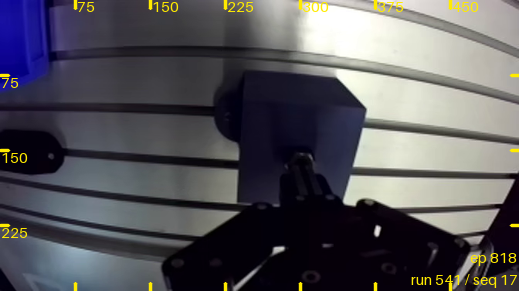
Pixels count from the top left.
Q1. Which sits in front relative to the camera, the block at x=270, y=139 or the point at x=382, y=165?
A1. The block at x=270, y=139

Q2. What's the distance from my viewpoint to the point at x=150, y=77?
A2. 23.0 cm

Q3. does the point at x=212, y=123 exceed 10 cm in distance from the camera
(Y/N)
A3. Y

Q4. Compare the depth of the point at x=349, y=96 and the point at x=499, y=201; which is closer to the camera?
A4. The point at x=349, y=96

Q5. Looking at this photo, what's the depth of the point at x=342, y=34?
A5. 21.1 cm

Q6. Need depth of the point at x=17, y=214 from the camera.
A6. 31.4 cm

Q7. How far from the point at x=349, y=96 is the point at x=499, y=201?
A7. 31.7 cm

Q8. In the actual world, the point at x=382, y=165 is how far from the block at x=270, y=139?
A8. 14.9 cm

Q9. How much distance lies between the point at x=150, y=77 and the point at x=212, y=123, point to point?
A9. 6.6 cm

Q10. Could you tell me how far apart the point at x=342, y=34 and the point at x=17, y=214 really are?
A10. 44.7 cm

